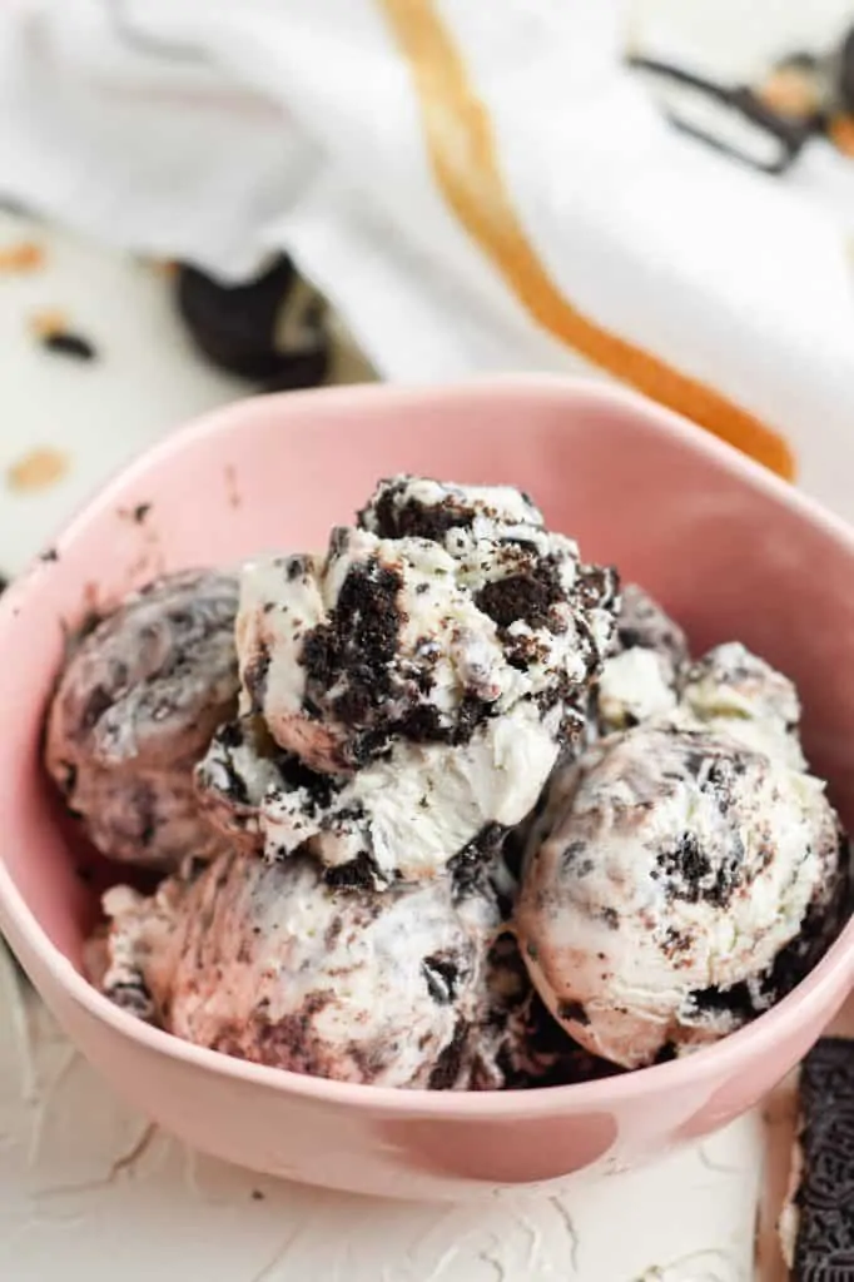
(1) For my lab report, what is the width of the cookies and cream ice cream seen at x=431, y=809?
[A] 8.2 in
[B] 4.3 in
Solution: [B] 4.3 in
(2) Along whichever side is longest, how long is the ice cream scoop seen at x=312, y=972?
[A] 3.2 in
[B] 2.0 in
Solution: [B] 2.0 in
(3) Say which is nearer to the lens: the oreo cookie seen at x=258, y=326 or the cookies and cream ice cream seen at x=431, y=809.
[A] the cookies and cream ice cream
[B] the oreo cookie
Solution: [A] the cookies and cream ice cream
(4) Need depth of the ice cream scoop seen at x=312, y=972 from the camera.
[A] 26.4 in
[B] 6.4 in
[C] 53.3 in
[D] 13.0 in
Solution: [D] 13.0 in
